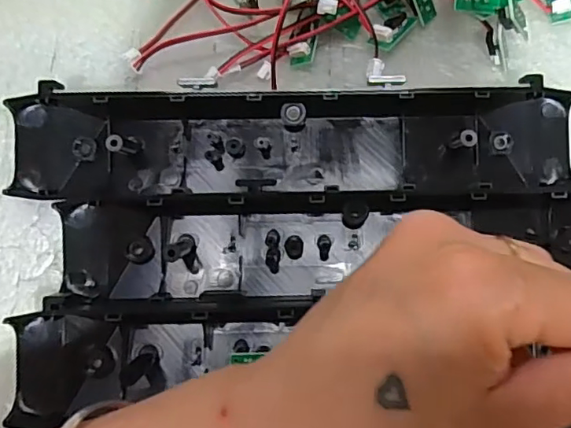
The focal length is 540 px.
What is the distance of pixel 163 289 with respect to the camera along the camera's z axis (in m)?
0.263

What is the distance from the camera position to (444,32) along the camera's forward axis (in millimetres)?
294

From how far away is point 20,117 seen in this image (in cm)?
27.4

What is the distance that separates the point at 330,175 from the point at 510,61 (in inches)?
4.67

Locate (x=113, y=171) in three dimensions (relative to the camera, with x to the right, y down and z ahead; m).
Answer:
(-0.085, -0.022, 0.274)

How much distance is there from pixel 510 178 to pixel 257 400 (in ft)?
0.597

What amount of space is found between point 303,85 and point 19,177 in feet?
0.490

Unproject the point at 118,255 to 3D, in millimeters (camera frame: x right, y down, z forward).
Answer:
(-79, 19, 263)

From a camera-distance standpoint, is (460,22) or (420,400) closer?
(420,400)

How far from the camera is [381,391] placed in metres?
0.133

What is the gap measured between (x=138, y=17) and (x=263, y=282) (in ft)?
0.535

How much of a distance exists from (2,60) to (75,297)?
0.141 meters

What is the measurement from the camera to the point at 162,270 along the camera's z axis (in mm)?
264

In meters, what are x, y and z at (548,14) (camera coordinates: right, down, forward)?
(0.146, -0.111, 0.287)

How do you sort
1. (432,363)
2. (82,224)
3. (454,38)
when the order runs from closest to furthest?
(432,363) → (82,224) → (454,38)

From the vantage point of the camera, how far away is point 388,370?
0.436 ft

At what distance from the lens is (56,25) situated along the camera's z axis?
0.303 m

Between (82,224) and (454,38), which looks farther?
(454,38)

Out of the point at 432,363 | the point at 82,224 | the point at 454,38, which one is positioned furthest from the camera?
the point at 454,38

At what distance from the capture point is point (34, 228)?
276 mm

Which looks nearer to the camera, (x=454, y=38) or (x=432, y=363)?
(x=432, y=363)

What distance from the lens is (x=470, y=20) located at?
29.6 cm
